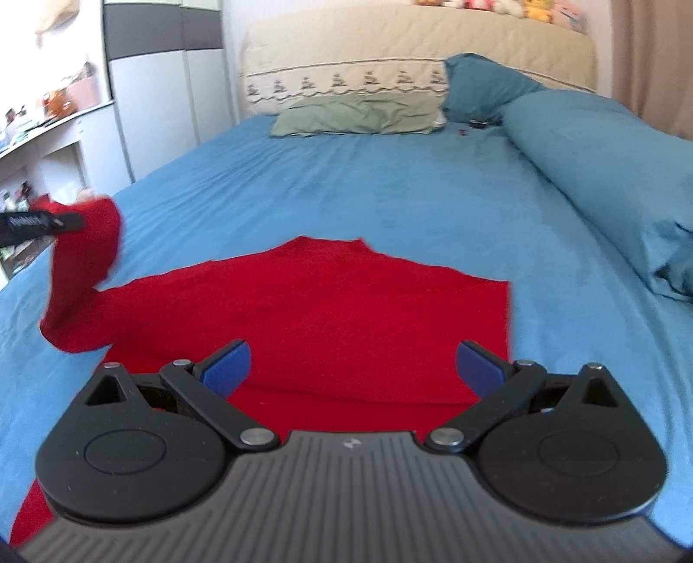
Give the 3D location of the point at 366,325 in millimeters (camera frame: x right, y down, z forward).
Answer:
(16, 49, 338)

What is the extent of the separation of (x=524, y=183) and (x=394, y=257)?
43.6cm

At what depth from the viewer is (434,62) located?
1233mm

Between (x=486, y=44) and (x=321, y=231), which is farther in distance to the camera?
(x=486, y=44)

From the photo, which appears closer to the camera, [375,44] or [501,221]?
[501,221]

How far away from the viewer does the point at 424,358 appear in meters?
0.296

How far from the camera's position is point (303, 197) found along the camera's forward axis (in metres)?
0.684

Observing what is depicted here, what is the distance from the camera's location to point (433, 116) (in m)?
1.165

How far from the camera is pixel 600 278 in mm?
361

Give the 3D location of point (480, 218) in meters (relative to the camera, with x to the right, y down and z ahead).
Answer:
(0.229, -0.106, 0.540)

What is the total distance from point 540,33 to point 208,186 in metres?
1.729

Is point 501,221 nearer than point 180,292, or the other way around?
point 180,292

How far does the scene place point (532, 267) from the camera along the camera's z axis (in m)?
0.403

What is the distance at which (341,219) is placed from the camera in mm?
580

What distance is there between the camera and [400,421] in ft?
0.797

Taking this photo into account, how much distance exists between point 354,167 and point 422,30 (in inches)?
38.79

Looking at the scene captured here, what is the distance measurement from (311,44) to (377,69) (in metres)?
0.334

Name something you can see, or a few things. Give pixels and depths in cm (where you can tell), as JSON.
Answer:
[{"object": "white wardrobe", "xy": [147, 108], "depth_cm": 124.6}, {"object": "blue bedsheet", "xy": [368, 182], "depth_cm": 73.6}, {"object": "lifted red sleeve", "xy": [82, 269]}]
